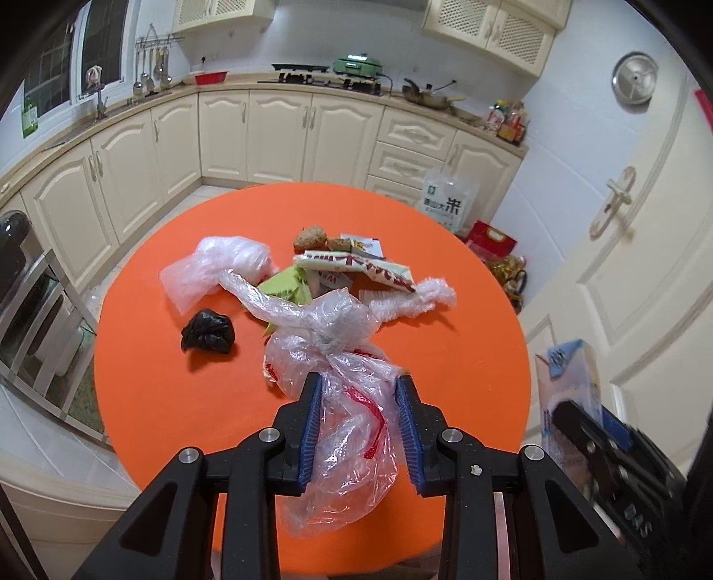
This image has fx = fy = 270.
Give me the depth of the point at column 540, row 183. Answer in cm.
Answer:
105.2 cm
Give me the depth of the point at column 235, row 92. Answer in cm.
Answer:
124.6 cm
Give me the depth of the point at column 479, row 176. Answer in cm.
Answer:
142.6 cm
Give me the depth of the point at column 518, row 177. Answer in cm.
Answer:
130.0 cm
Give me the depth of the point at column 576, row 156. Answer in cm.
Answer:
75.9 cm
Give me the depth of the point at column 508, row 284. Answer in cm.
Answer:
114.4 cm
